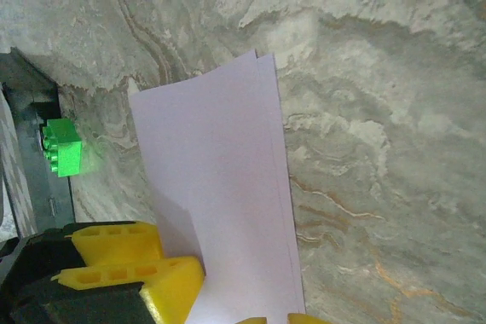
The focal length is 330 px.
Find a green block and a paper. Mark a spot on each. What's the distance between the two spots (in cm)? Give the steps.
Green block: pixel (61, 138), depth ≈ 30.5 cm
Paper: pixel (211, 135), depth ≈ 15.9 cm
Gap in the image plane ≈ 16.9 cm
Depth gap = 30.5 - 15.9 = 14.6 cm
Distance = √(gap in the image plane² + depth gap²) = √(16.9² + 14.6²) = 22.3 cm
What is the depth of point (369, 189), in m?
0.10
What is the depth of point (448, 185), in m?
0.09
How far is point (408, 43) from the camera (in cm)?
8.6
